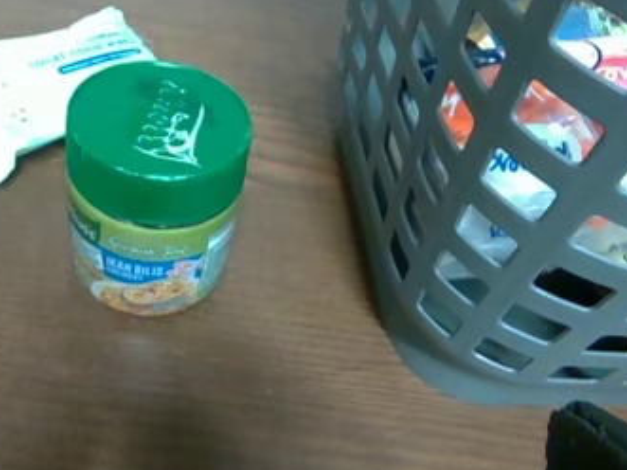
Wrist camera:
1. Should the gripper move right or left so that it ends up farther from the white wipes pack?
Right.
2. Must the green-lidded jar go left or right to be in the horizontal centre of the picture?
Right.
